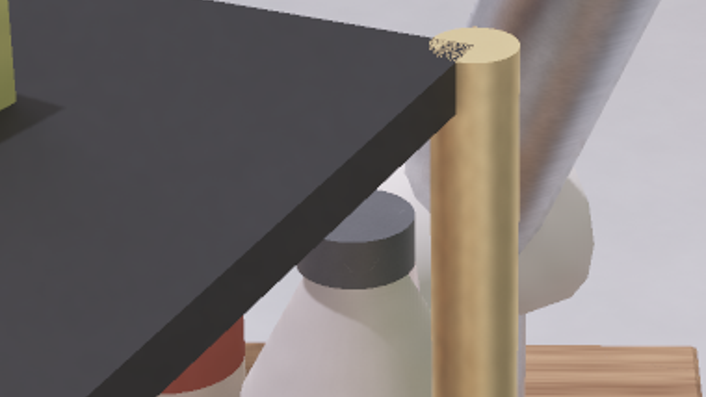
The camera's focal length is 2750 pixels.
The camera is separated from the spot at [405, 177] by 770 mm.
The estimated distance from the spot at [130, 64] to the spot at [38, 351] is 125 mm.
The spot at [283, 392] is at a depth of 685 mm.
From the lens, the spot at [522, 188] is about 745 mm away.
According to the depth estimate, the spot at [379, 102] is 571 mm from the camera.
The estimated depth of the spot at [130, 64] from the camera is 592 mm.
